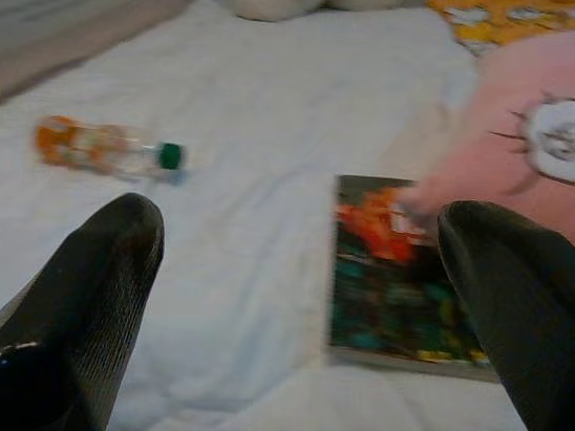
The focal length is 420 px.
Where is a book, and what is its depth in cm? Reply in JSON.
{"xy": [399, 316], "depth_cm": 30.9}
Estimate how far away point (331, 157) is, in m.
0.507
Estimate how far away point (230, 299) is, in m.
0.342
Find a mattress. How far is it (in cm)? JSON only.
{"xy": [284, 106], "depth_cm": 64.1}
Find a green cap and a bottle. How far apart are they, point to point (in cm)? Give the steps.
Green cap: pixel (170, 153), depth ≈ 46.7 cm
Bottle: pixel (116, 150), depth ≈ 50.2 cm
Offset across the image ≈ 7.1 cm
Depth offset = 50.2 - 46.7 = 3.5 cm
Distance = √(offset across the image² + depth offset²) = √(7.1² + 3.5²) = 7.9 cm
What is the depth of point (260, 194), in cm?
44.9
